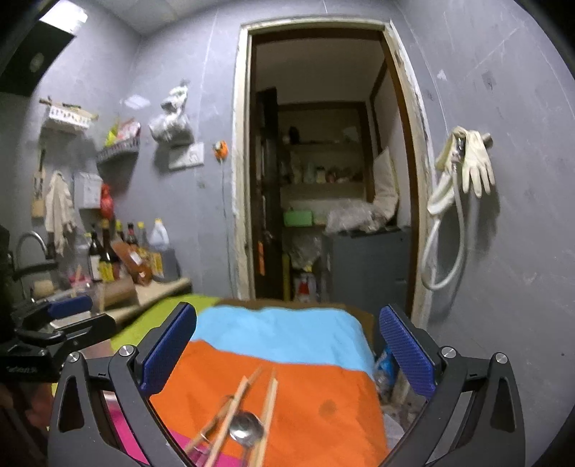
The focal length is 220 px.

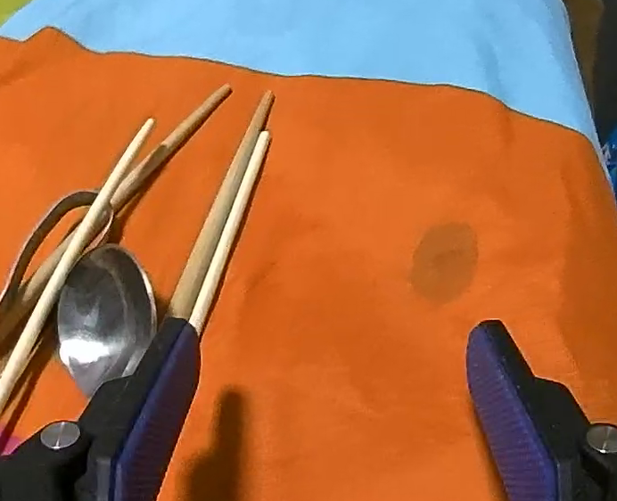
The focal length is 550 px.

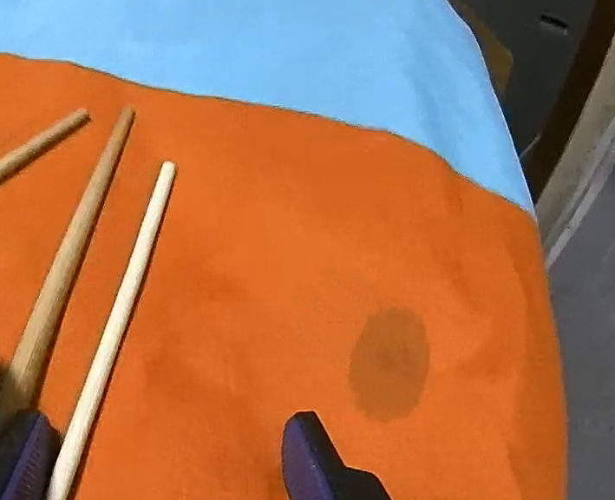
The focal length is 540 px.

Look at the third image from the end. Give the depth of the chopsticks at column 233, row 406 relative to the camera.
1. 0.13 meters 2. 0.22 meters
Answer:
2
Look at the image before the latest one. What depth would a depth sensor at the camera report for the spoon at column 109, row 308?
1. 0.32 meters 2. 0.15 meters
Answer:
2
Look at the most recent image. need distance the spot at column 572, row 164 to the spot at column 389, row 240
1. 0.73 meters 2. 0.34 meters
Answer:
1
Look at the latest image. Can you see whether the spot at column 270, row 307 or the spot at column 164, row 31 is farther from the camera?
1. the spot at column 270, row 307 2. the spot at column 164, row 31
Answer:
2
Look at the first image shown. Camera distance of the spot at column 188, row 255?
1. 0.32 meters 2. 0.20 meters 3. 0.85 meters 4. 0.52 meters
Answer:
3
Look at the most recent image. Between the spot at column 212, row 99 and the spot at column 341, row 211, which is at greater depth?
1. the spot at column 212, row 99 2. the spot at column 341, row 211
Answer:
1
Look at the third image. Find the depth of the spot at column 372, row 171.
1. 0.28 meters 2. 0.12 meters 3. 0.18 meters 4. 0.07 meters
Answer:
3
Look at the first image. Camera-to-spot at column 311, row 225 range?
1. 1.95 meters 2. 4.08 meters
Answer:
1
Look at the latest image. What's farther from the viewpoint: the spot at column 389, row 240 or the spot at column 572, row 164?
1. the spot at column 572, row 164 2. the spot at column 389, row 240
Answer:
1
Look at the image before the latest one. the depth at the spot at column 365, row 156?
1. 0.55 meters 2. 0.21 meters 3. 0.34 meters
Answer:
2
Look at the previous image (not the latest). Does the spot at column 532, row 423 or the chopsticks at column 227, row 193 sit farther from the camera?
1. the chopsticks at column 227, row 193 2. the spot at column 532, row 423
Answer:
1
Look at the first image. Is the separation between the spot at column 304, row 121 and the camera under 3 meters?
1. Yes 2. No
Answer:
1
